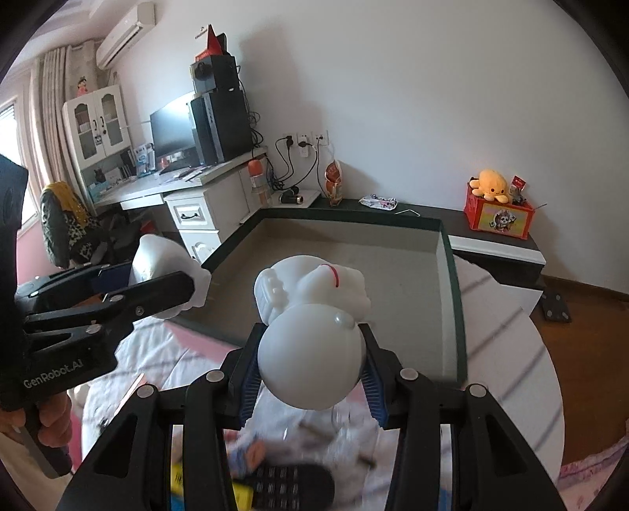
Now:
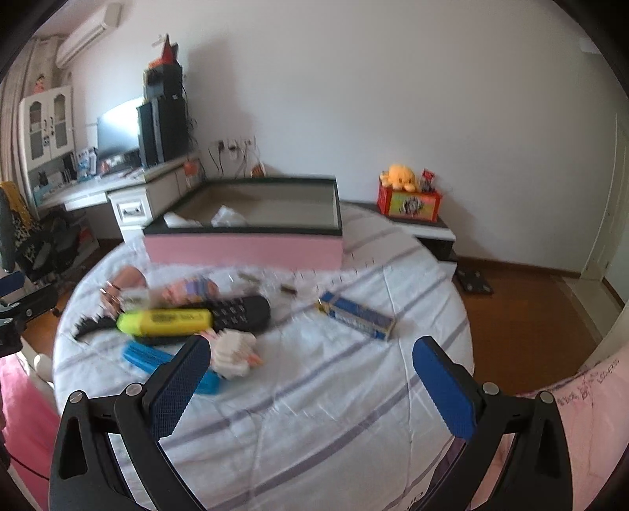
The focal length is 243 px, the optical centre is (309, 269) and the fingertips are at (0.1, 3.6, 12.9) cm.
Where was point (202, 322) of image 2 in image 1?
[241, 506]
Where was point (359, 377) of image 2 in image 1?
out of view
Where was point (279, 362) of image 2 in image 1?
out of view
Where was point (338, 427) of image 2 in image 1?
out of view
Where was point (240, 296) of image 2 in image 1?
[297, 462]
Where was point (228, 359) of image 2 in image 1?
out of view
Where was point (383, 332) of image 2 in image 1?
out of view
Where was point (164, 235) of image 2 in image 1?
[194, 334]
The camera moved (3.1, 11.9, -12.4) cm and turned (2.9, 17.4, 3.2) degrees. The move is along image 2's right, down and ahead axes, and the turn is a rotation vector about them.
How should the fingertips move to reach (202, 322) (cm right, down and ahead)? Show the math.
In image 1: (241, 506)
Lens distortion: too large to triangulate
Depth: about 19.7 cm
Right of the camera: about -9.4 cm
Down from the camera: about 4.7 cm
From the fingertips = (right, down, depth) - fingertips = (-9.4, 4.7, 19.7) - (0.1, 3.6, 12.9) = (-9.5, 1.1, 6.8) cm
Would closing now pinch that exact spot? no
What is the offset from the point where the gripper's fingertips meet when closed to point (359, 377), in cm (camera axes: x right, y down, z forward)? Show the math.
In image 1: out of view, so can't triangulate
Depth: about 17.6 cm
Right of the camera: about 3.9 cm
Down from the camera: about 8.6 cm
From the fingertips = (right, down, depth) - fingertips = (3.9, 8.6, 17.6) - (0.1, 3.6, 12.9) = (3.8, 5.0, 4.7) cm
Would closing now pinch that exact spot? no
